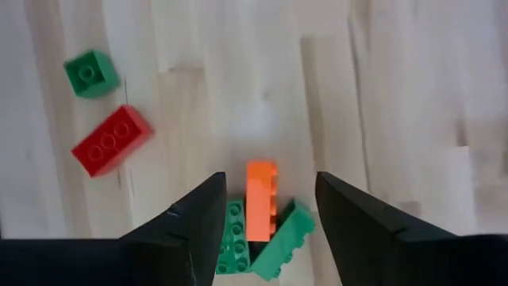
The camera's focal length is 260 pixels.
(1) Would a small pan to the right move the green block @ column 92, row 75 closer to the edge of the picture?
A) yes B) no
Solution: A) yes
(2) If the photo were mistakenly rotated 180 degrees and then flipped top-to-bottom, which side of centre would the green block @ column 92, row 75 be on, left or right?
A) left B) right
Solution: B) right
